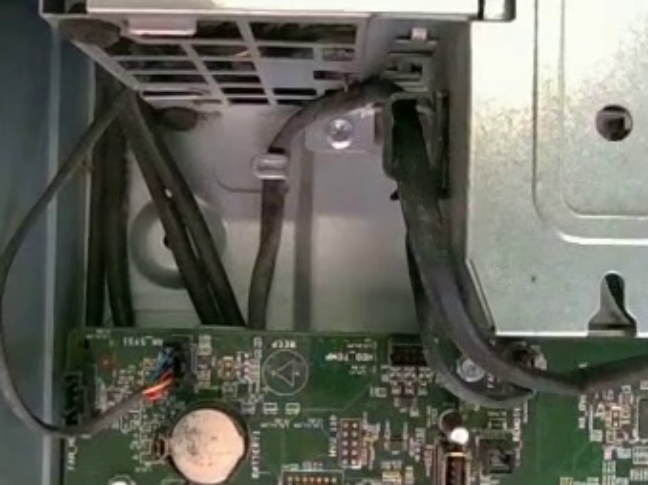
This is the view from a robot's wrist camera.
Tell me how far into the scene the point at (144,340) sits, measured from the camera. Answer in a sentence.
It's about 20.7 centimetres away.
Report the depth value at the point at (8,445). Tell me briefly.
Around 17.8 centimetres.
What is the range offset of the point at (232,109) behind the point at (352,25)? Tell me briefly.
Estimated 8.3 centimetres.
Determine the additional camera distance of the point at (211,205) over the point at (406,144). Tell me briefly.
Something like 8.1 centimetres.
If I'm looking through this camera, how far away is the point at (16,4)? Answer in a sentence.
I'd say 17.6 centimetres.
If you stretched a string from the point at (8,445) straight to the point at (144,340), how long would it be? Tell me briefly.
Estimated: 4.4 centimetres.
